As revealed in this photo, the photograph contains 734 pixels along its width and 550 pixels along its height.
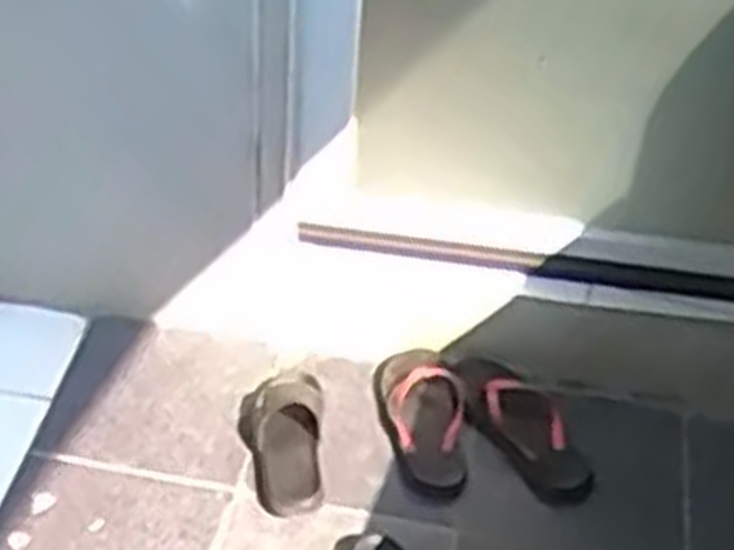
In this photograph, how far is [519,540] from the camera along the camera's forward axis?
1.675 metres

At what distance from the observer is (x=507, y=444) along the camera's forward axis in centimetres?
173.8

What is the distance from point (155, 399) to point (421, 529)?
44.5 centimetres

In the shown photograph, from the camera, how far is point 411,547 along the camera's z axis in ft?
5.326

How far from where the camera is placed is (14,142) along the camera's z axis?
1.914 meters

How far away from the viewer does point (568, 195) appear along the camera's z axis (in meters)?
1.941

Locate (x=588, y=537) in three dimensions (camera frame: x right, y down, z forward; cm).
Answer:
(28.8, 34.3, 164.9)

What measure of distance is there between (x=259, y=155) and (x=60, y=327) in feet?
1.412

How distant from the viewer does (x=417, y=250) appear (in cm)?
180.6

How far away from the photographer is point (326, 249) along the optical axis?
6.055 ft

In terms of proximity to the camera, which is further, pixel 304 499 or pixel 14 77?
pixel 14 77

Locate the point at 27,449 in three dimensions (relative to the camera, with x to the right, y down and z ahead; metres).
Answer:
(-0.472, 0.242, 1.739)

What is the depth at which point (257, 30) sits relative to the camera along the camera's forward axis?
166.9 centimetres

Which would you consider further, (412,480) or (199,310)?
(199,310)

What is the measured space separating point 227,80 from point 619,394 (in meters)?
0.704

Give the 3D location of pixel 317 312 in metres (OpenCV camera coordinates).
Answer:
(-0.074, 0.056, 1.893)

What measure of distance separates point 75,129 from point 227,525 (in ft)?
2.092

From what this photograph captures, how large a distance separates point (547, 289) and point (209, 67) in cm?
56.1

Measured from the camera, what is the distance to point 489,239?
1.773 metres

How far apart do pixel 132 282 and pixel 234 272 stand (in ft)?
0.512
